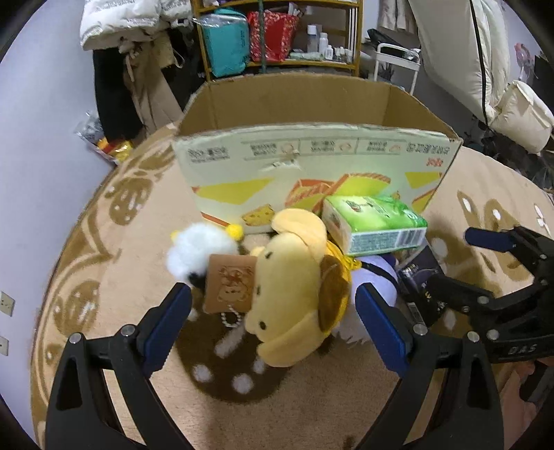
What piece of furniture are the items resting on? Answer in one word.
Table
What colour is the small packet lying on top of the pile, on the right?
The small packet is green.
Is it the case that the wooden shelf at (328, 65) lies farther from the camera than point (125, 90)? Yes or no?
Yes.
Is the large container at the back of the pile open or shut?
It is open at the top.
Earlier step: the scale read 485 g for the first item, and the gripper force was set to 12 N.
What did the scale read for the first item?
485 g
